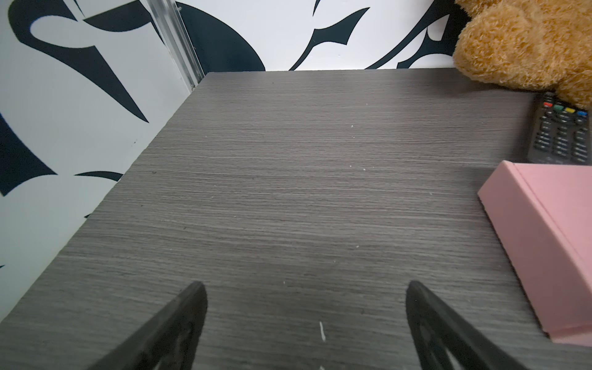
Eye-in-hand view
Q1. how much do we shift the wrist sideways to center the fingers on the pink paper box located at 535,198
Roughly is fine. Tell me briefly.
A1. I'd say 16 cm right.

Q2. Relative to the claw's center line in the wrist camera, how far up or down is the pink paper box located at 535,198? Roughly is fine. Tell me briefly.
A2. Should be 1 cm up.

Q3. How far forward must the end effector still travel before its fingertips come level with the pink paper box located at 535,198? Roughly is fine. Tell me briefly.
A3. That'd be 6 cm.

